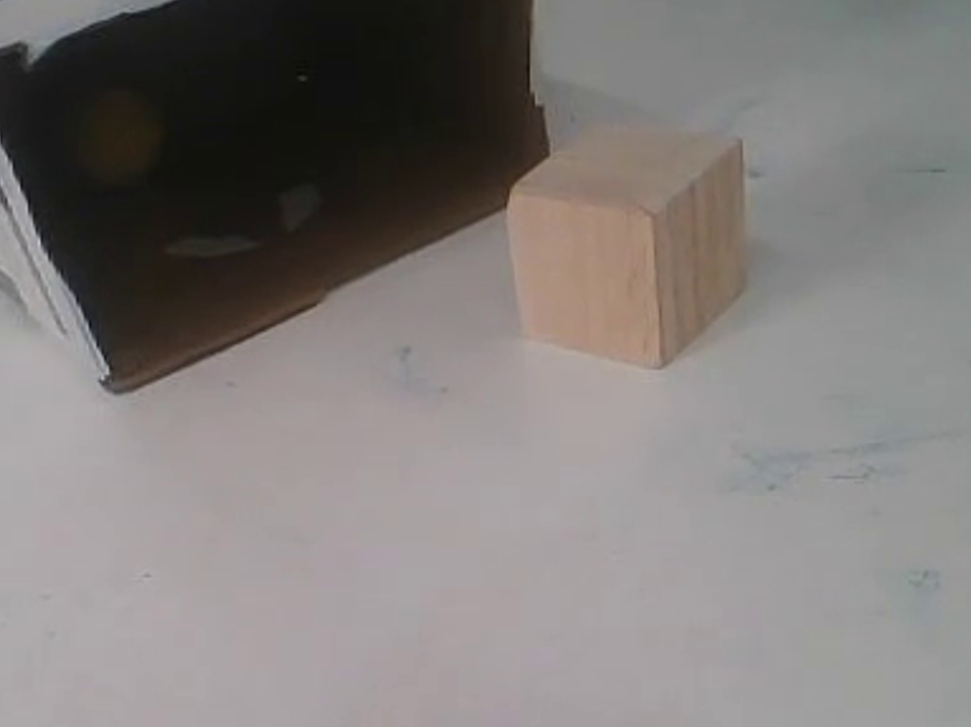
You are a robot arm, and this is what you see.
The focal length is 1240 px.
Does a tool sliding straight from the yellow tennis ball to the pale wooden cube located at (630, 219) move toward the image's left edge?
No
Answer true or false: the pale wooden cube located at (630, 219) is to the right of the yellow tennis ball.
True
